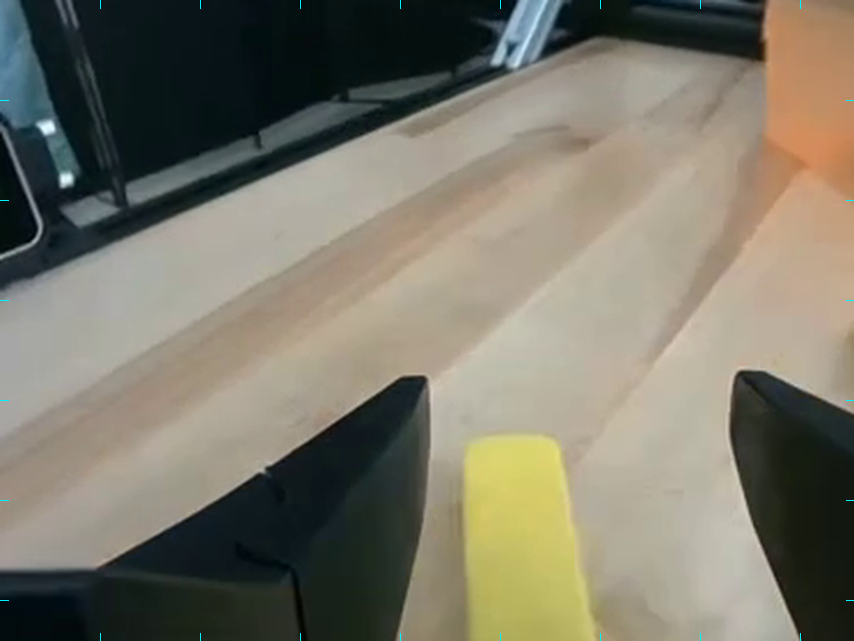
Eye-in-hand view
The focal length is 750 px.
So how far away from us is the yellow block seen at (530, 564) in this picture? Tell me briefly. Looks like 13.5 cm.
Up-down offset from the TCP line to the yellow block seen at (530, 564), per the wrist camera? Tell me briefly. Nudge it 3.9 cm down.
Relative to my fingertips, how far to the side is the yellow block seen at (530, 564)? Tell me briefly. 1.0 cm left, roughly.
